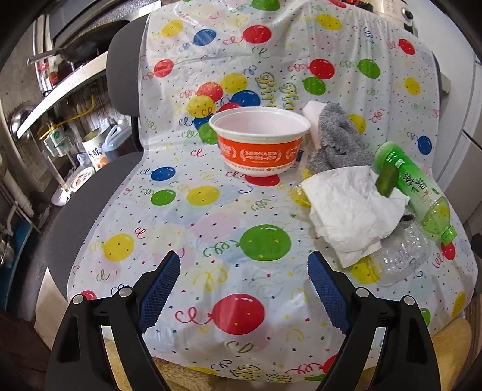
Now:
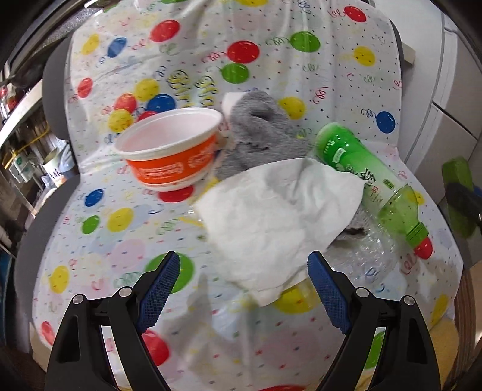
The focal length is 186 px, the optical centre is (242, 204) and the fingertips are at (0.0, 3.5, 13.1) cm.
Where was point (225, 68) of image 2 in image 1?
[306, 80]
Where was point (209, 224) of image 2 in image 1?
[313, 199]
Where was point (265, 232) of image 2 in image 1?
[351, 211]
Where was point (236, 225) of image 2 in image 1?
[333, 203]
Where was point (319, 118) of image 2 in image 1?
[375, 136]
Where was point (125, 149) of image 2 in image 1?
[226, 128]
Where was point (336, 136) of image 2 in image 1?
[393, 152]
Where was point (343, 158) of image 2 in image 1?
[401, 167]
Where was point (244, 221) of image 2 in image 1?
[338, 201]
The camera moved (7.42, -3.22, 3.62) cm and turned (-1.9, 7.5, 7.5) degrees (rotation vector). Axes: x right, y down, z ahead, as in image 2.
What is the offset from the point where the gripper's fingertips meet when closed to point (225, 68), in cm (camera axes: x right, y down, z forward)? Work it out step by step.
Same point in image 1: (306, 80)
Lens distortion: too large to triangulate
Estimated depth ≈ 22.3 cm
Right of the camera ≈ -2.5 cm
Down from the camera ≈ -20.5 cm
Offset = (right, down, depth) - fingertips = (-2.5, -20.5, 22.3) - (0.0, 3.5, 13.1) = (-2.5, -24.0, 9.2) cm
Is that point where the fingertips would close? no
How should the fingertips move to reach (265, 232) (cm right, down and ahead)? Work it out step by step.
Same point in image 1: (351, 211)
Lens distortion: too large to triangulate
Estimated depth ≈ 14.0 cm
Right of the camera = (x - centre x) * depth / focal length = (265 - 242) * 14.0 / 186 = 1.7 cm
Down from the camera = (y - centre y) * depth / focal length = (232 - 204) * 14.0 / 186 = 2.1 cm
Offset = (right, down, depth) - fingertips = (1.7, 2.1, 14.0) - (0.0, 3.5, 13.1) = (1.7, -1.4, 0.9) cm
Is that point where the fingertips would close? maybe
